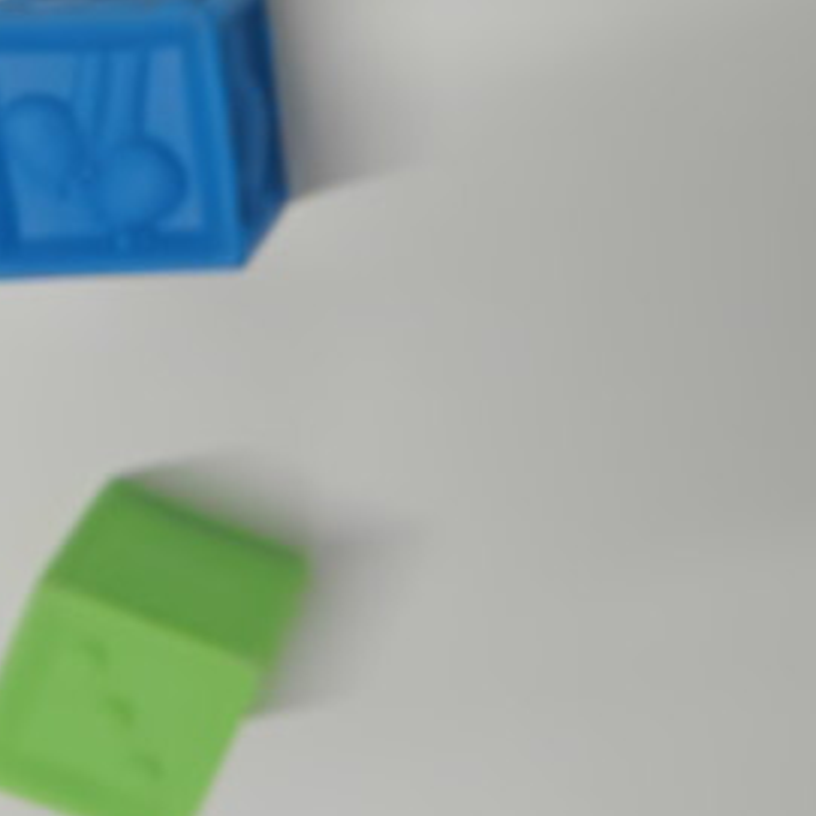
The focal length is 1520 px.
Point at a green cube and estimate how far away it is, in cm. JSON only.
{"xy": [146, 648], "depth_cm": 34.0}
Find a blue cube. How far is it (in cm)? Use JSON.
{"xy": [112, 94], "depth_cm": 30.5}
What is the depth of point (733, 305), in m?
0.372
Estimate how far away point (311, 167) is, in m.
0.360
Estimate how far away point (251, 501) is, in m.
0.387
